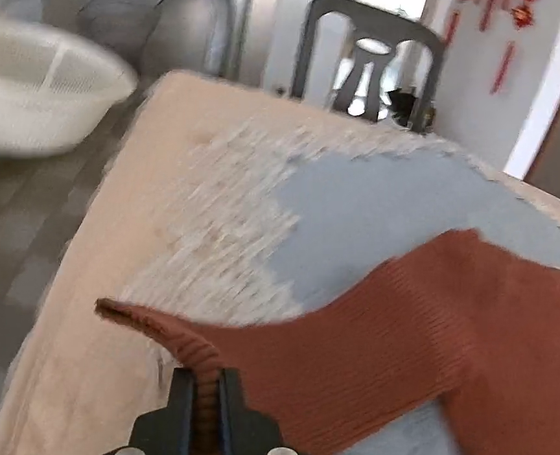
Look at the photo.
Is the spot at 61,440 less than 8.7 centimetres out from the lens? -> no
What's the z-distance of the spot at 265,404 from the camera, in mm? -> 159 millimetres
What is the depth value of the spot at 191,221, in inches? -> 10.9 inches
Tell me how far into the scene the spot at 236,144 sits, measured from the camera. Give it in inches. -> 15.2 inches
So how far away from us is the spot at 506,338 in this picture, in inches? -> 10.1 inches
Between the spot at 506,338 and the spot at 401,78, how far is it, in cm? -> 375.7 centimetres
